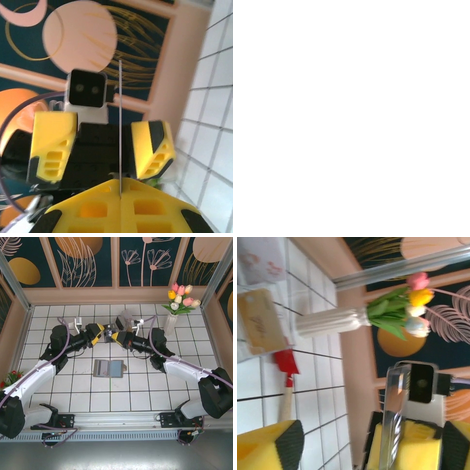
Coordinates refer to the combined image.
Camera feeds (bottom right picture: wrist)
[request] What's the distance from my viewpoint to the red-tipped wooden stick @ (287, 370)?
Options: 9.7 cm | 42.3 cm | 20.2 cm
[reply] 42.3 cm
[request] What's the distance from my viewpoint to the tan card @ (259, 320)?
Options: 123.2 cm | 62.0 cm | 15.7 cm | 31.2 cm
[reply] 31.2 cm
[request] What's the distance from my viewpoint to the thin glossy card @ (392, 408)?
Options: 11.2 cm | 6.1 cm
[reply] 11.2 cm
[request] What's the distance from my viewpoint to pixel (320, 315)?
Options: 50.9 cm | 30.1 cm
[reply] 50.9 cm
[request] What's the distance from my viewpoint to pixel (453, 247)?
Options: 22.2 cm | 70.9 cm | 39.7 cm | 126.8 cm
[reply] 70.9 cm
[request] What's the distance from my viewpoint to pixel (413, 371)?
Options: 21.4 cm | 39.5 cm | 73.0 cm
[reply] 21.4 cm
